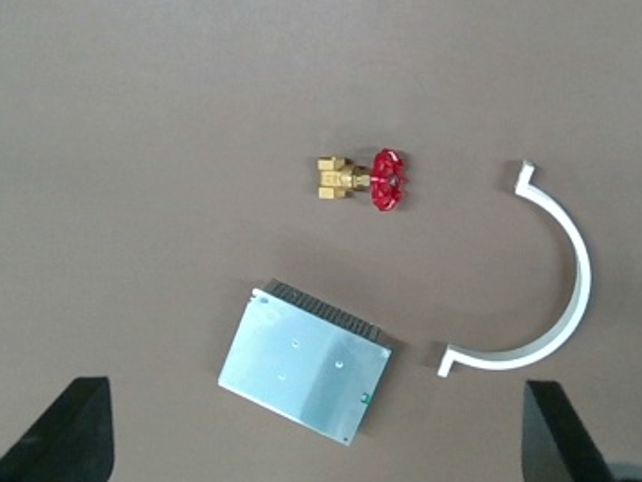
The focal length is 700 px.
Q1. Sideways and up-down adjustment to point the claw at the red valve near (388, 177)? Measure in inches.
A1. right: 1.3 / up: 0.3

Q2. How far forward along the gripper's pointing direction does the red valve near (388, 177) sit relative to the gripper's fingertips? Measure in inches. Just the number.
A2. 16.2

